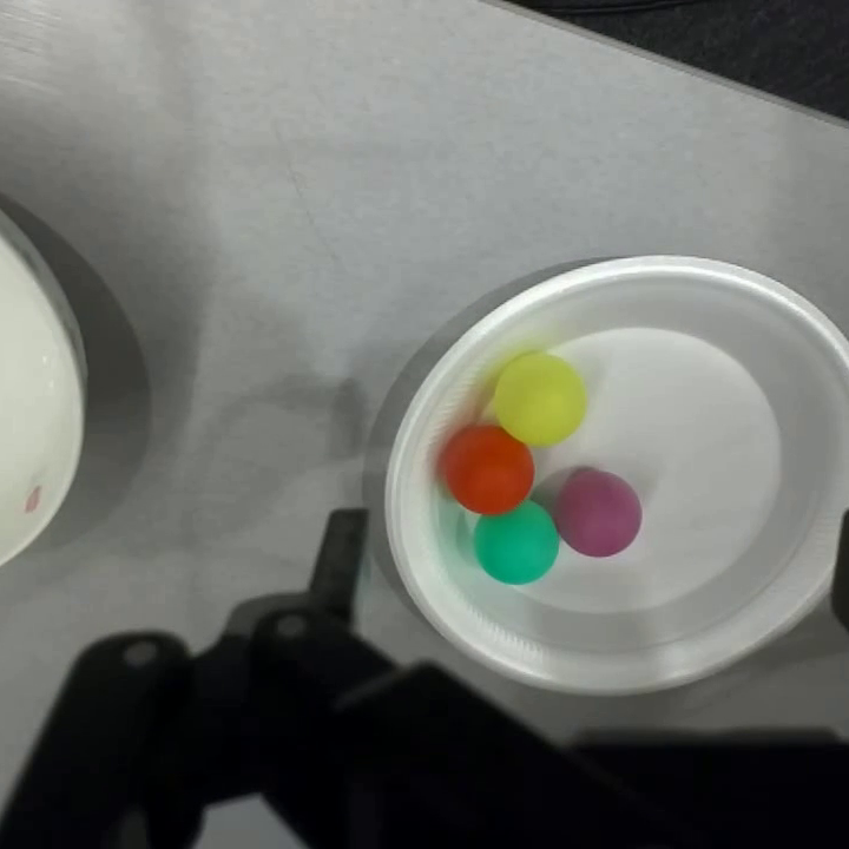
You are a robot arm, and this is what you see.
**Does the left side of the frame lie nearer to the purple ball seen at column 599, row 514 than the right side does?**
no

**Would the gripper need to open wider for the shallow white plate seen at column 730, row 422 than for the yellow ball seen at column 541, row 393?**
yes

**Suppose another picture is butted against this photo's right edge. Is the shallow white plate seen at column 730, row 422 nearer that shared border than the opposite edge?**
yes

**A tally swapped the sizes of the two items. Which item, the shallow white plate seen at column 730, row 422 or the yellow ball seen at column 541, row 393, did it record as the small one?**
the shallow white plate

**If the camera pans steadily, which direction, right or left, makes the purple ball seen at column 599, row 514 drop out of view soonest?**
left

